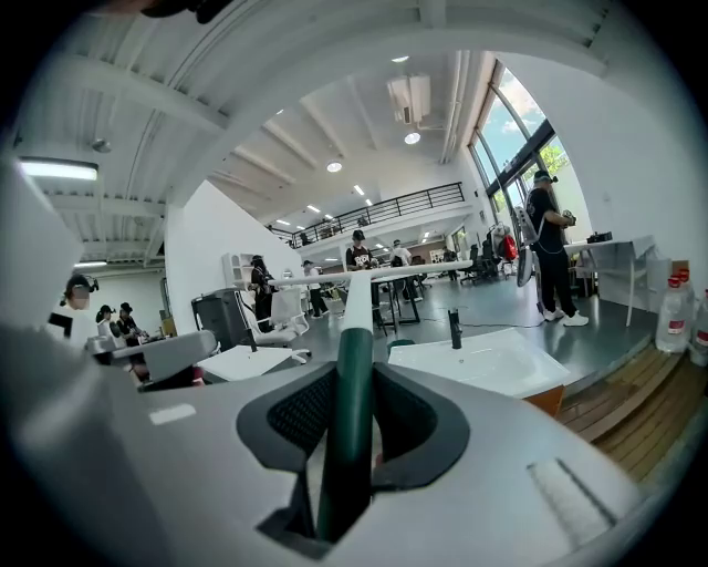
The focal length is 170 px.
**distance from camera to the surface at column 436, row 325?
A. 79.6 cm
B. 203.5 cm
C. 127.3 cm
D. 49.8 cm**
B.

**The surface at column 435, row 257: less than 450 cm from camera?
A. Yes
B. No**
B.

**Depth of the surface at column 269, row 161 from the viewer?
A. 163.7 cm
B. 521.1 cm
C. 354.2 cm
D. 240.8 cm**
B.

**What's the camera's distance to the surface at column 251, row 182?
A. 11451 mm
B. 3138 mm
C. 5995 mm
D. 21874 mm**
C.

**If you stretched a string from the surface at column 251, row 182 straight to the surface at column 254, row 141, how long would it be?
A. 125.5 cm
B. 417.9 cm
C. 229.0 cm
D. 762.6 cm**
C.

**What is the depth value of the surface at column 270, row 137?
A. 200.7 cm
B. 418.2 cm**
B.

